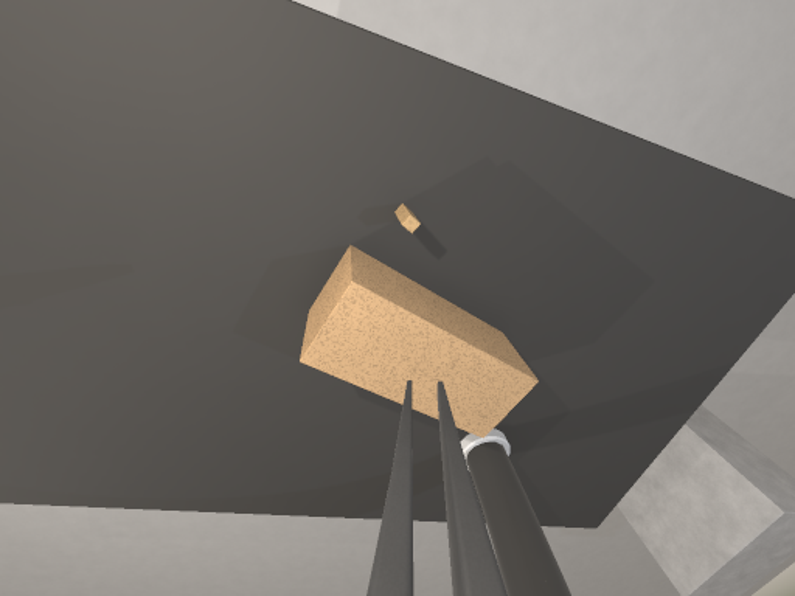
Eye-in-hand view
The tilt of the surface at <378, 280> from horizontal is 90 deg.
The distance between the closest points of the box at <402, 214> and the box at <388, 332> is 0.059 m.
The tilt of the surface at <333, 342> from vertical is 90 deg.
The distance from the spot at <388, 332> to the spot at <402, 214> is 0.128 m.
